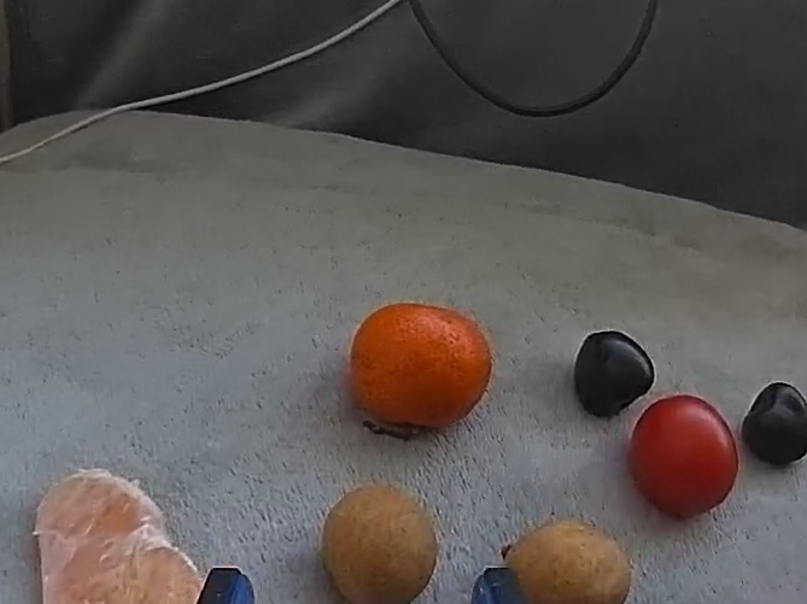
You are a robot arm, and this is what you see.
[request] If the camera turned toward the tomato near <682, 458> and badly overshot, from which edge of the view would the tomato near <682, 458> leave, left or right?
[reply] Left
[request] Taking x to grow rightward, would the offset dx = x_centre - x_object for the tomato near <682, 458> be negative or positive?
[reply] Negative
[request] With a dark bar growing down from the image's top, would the large orange near <421, 361> stay uncovered longer than the tomato near <682, 458>?
[reply] No
